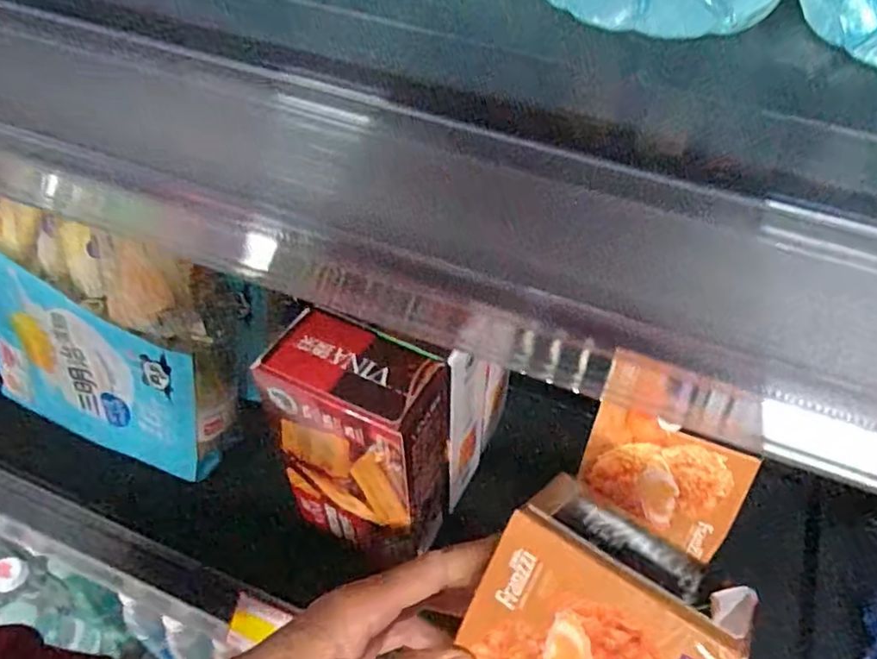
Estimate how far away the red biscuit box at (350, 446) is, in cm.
39.4
